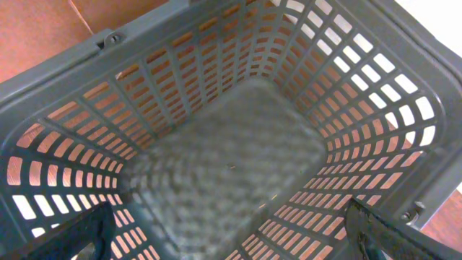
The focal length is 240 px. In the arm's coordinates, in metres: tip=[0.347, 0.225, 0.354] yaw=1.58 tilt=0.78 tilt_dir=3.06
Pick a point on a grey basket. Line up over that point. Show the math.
Grey basket: pixel (362, 71)
Where the gripper would land: (212, 210)
Offset right in the image ≈ 0.186 m
Offset up in the image ≈ 0.175 m
Image right, in the arm's axes = (cos(yaw), sin(yaw)) = (cos(1.58), sin(1.58)) = (-0.009, 1.000)
Image up, in the arm's axes = (-sin(yaw), cos(yaw)) = (-1.000, -0.009)
Move = offset right × image right + offset up × image up = 0.186 × (-0.009, 1.000) + 0.175 × (-1.000, -0.009) = (-0.177, 0.184) m
New position = tip + move = (0.347, 0.225) + (-0.177, 0.184) = (0.170, 0.409) m
Length of the move = √((-0.177)² + 0.184²) = 0.255 m
Already lined up (within 0.02 m)? 0.255 ≥ 0.02, so no
